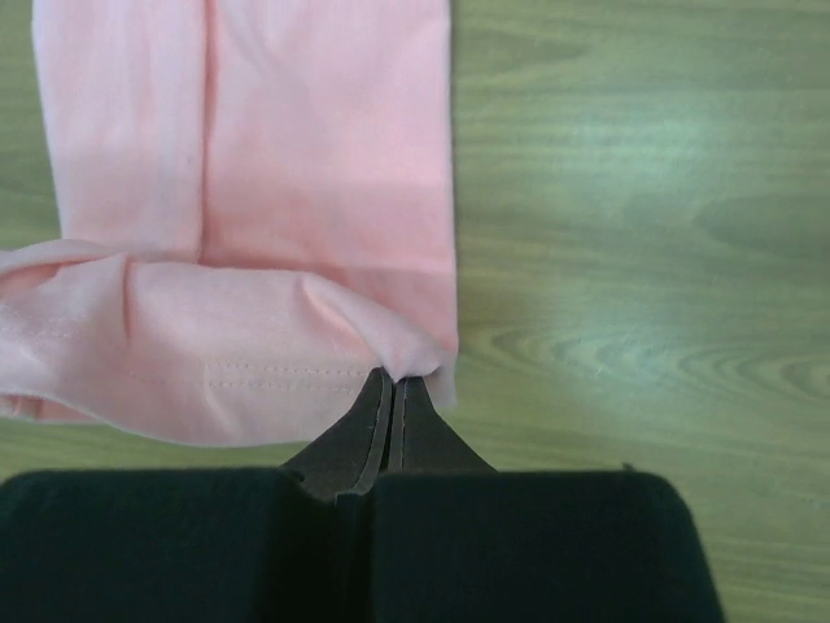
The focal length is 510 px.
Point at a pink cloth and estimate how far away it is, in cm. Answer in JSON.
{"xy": [254, 253], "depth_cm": 25.3}
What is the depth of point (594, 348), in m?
0.250
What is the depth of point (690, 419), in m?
0.253
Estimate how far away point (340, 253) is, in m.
0.250
